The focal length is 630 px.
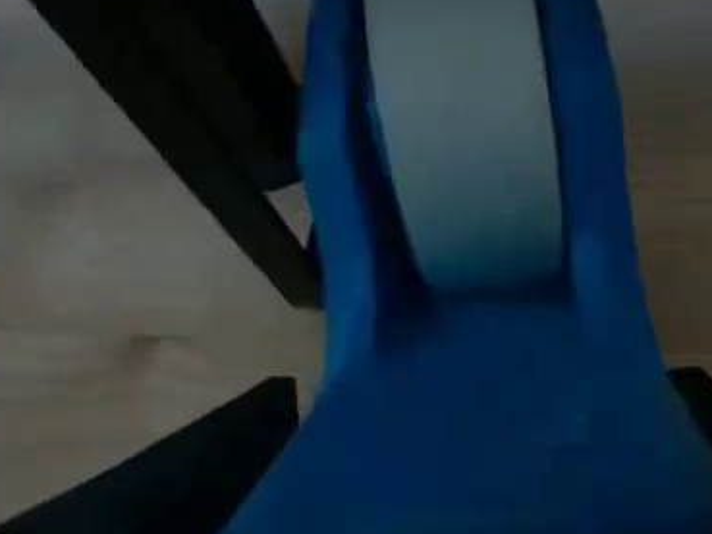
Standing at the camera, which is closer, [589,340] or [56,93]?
[589,340]

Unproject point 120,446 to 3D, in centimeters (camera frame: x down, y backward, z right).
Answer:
(3.7, -12.9, -4.8)

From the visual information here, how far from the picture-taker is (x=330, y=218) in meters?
0.082

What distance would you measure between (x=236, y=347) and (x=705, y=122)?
107 mm

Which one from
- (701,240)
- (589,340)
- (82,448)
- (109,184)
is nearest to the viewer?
(589,340)

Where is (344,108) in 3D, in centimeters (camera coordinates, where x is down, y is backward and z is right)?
(-2.0, -8.2, -0.1)

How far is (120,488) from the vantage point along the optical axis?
0.219 ft

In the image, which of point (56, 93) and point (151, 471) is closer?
point (151, 471)

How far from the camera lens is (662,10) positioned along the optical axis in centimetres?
13.8

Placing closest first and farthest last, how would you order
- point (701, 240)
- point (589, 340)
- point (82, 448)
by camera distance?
point (589, 340)
point (701, 240)
point (82, 448)

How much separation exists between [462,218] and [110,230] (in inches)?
4.36

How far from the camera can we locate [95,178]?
16.8cm

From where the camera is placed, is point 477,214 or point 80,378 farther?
point 80,378

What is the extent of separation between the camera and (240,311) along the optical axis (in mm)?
136

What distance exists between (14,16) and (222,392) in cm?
16.2

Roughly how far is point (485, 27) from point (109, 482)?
64 mm

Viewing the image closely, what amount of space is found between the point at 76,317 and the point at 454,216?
0.108 m

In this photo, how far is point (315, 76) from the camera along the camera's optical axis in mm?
85

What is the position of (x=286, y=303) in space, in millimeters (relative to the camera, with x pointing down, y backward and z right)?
(8, -133, -14)

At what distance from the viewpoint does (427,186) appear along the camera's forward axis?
74mm

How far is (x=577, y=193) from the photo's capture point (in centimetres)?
7.4

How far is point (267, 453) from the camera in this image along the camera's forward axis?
8.3 cm
